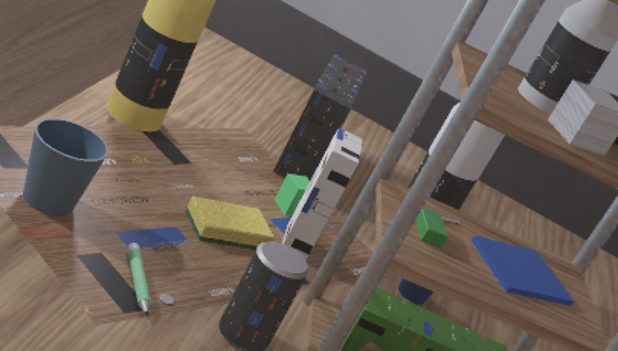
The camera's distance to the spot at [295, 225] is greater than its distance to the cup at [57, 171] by 0.6 feet.
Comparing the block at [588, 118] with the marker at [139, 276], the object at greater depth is the marker.
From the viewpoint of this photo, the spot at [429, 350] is 4.3 feet away.
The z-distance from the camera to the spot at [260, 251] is 4.0 feet.
